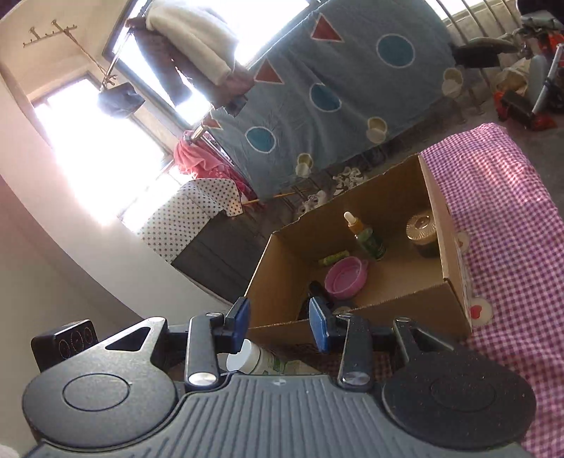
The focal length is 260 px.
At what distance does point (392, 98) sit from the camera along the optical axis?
120.1cm

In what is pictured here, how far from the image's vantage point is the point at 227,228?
4.707 feet

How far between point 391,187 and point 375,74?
119.0 cm

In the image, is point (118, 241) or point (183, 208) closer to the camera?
point (118, 241)

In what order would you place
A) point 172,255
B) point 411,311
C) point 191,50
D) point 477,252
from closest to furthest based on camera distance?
point 411,311
point 477,252
point 191,50
point 172,255

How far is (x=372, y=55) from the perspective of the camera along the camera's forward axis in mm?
1061

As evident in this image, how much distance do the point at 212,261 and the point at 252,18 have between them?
1513mm

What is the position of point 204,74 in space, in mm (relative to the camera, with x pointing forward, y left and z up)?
(954, 329, 732)

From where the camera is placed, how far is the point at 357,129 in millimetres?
1398

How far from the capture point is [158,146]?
1.944m

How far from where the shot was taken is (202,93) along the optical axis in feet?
3.402

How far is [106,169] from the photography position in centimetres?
153.4

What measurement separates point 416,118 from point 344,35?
612 mm

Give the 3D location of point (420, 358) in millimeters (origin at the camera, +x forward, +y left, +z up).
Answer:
(60, -39, -32)

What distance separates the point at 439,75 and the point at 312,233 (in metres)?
1.298

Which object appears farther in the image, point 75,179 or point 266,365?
point 75,179

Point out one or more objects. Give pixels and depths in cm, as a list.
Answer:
- green tube (333, 259): 45.3 cm
- gold-lidded jar (423, 231): 29.7 cm
- green dropper bottle (367, 238): 36.3 cm
- pink lid (344, 277): 40.8 cm
- open cardboard box (455, 310): 17.9 cm
- white-capped bottle (254, 359): 29.9 cm

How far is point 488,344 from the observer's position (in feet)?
0.596
